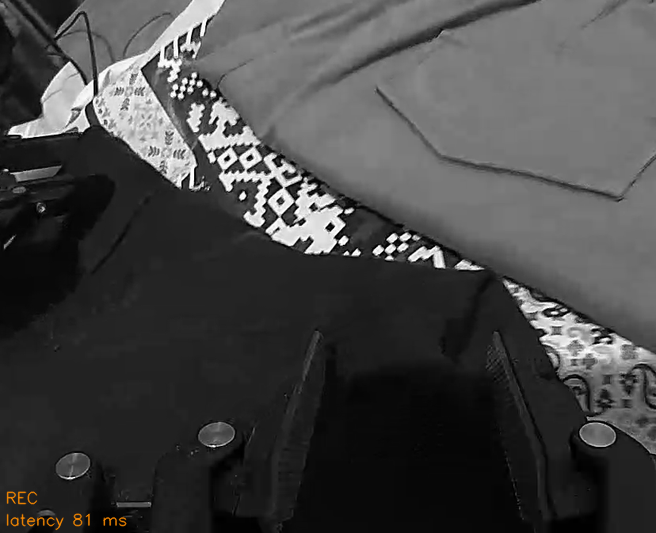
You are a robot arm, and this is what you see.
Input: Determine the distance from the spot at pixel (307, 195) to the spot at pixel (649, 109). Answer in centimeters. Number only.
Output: 13.6
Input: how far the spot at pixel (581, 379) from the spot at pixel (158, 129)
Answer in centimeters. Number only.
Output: 24.1
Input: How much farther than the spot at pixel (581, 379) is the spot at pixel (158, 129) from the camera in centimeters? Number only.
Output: 14.2
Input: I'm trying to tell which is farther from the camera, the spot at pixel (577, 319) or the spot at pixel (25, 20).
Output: spot at pixel (25, 20)
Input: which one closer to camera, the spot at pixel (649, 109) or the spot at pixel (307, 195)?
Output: spot at pixel (649, 109)
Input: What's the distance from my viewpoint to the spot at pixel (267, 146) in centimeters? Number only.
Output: 22.5
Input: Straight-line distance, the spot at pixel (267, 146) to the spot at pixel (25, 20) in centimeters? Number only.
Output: 151.8
